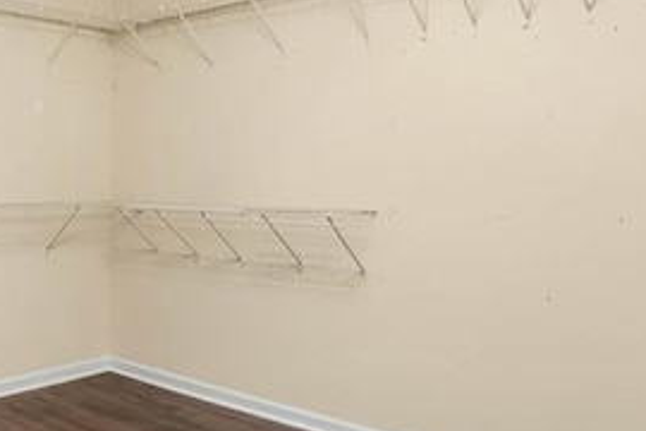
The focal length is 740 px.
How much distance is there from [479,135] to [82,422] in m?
2.31

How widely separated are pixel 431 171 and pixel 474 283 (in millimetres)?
499

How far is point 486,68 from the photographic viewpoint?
3.11 metres

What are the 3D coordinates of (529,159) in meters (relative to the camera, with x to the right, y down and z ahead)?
(0.79, -0.23, 3.02)

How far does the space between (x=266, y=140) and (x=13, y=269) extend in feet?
5.27

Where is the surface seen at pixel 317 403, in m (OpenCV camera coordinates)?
(-0.05, 0.90, 3.66)

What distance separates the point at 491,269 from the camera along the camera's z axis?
123 inches

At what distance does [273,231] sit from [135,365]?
1357mm

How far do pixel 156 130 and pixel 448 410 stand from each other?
2239mm

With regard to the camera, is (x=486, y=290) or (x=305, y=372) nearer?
(x=486, y=290)

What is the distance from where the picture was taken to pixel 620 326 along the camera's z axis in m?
2.87

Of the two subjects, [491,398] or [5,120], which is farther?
[5,120]

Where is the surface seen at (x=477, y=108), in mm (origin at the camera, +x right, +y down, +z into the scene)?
(618, -446, 3142)

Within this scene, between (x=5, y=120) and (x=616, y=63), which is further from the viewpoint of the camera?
(x=5, y=120)

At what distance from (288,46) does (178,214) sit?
1188mm

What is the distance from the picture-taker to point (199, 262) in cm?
413

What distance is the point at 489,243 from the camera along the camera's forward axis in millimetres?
3136

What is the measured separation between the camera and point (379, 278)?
344cm

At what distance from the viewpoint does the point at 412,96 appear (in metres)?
3.30

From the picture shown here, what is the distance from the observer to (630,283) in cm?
284

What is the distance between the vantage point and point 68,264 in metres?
4.28
